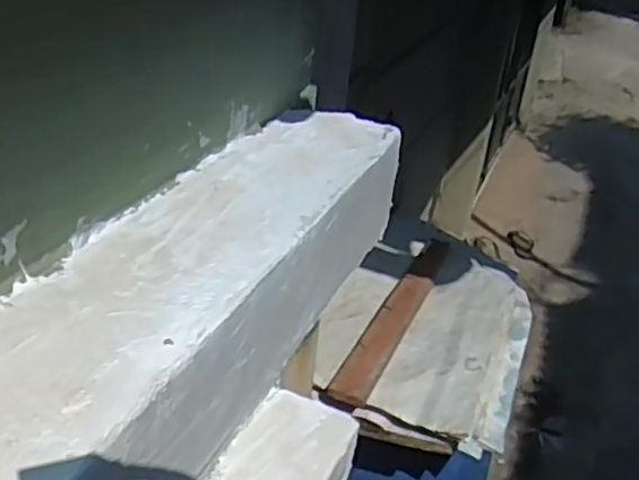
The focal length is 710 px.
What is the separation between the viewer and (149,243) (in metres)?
0.343

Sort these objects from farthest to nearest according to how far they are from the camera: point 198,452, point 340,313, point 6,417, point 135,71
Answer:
point 340,313 → point 135,71 → point 198,452 → point 6,417

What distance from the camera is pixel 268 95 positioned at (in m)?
0.485

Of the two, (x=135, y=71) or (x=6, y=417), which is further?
(x=135, y=71)

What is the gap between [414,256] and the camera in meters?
1.440

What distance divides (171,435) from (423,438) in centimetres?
78.9

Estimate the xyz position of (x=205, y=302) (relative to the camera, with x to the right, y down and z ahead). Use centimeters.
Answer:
(-4.9, 2.7, 30.6)

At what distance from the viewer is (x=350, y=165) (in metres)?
0.446

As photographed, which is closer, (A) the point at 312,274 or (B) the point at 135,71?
(B) the point at 135,71

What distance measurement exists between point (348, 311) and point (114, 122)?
2.978ft

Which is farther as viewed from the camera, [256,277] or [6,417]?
[256,277]

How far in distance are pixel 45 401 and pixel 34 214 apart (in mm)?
90

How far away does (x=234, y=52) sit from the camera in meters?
0.430

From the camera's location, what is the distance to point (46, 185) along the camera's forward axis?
30.5cm

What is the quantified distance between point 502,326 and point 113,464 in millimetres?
1067

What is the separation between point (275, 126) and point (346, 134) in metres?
0.050

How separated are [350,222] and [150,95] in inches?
5.84

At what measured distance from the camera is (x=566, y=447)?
213.0 centimetres

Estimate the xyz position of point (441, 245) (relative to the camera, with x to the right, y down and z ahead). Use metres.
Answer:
(0.247, 0.010, 1.447)

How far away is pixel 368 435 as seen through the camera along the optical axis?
3.379 ft

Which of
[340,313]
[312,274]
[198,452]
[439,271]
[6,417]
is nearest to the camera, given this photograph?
[6,417]

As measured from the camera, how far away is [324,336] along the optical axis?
109.9 cm

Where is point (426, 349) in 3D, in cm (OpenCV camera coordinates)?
(17.3, 17.6, 115.1)
